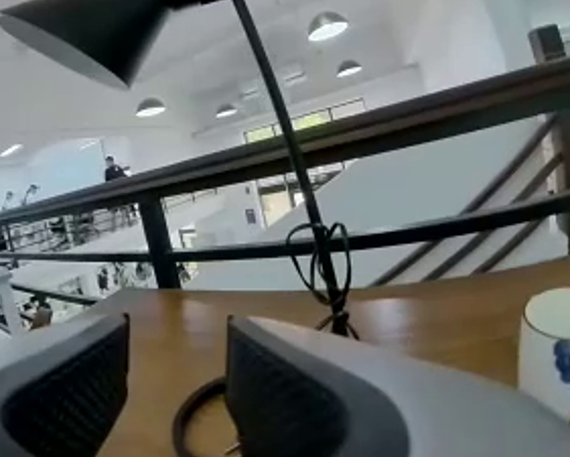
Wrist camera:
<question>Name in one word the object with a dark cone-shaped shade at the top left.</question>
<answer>Lamp</answer>
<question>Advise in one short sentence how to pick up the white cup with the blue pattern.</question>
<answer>Grip it gently around its sides and keep it upright in case there is liquid inside.</answer>
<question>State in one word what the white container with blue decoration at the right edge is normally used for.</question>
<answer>Drinking</answer>
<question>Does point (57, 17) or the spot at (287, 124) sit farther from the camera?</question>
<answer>the spot at (287, 124)</answer>
